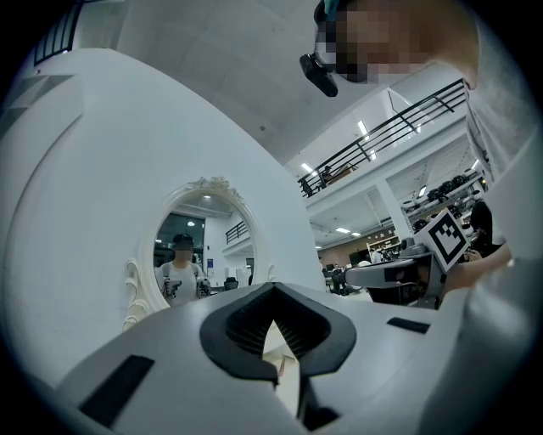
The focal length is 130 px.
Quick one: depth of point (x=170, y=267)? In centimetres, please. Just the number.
39.9

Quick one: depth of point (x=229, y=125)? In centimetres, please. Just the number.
106.4

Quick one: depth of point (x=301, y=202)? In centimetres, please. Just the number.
142.7

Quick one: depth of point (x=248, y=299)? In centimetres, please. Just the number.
7.6

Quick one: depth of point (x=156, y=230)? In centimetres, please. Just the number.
38.3

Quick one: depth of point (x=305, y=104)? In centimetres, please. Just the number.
337.6

